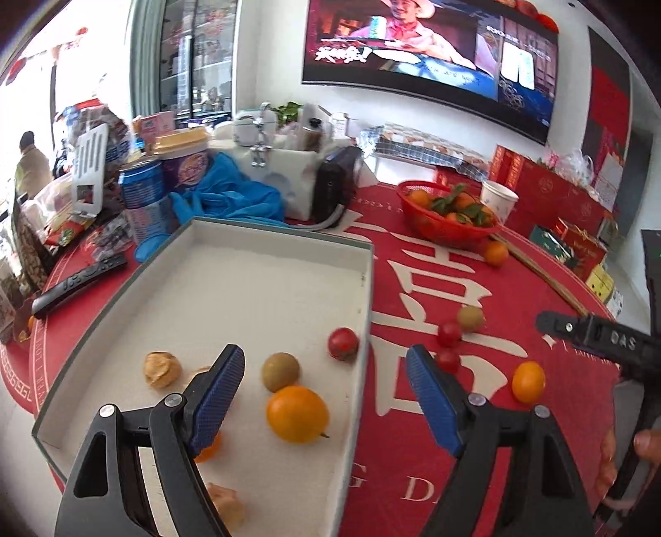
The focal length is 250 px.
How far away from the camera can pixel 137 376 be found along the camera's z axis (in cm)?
14.8

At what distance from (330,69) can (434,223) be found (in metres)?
1.76

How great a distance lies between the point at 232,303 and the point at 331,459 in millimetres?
155

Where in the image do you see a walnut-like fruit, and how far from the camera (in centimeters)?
[162, 369], 13.6 centimeters

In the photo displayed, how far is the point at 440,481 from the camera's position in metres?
0.11

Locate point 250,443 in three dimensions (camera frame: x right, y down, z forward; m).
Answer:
(-0.046, 0.101, 0.131)

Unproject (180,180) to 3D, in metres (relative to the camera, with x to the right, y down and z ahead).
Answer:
(-0.187, -0.132, 0.274)

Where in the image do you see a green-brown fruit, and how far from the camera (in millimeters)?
[470,318], 203 millimeters

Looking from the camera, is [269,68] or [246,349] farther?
[269,68]

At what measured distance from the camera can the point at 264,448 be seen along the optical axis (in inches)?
5.10

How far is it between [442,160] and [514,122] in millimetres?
743

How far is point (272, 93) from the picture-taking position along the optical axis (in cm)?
160.8

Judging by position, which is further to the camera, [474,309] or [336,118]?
[336,118]

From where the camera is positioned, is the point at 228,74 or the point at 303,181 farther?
the point at 228,74

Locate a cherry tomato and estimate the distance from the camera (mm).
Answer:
[343, 343], 175 mm

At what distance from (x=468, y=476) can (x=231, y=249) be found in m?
0.29

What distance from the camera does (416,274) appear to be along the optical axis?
0.910 ft

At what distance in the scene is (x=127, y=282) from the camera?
0.591 feet

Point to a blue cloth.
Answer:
[231, 190]

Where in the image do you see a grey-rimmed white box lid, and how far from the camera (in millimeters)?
[248, 264], 262 millimeters

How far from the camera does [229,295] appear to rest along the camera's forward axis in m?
0.23

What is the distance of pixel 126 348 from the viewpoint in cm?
16.4

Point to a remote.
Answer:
(79, 281)
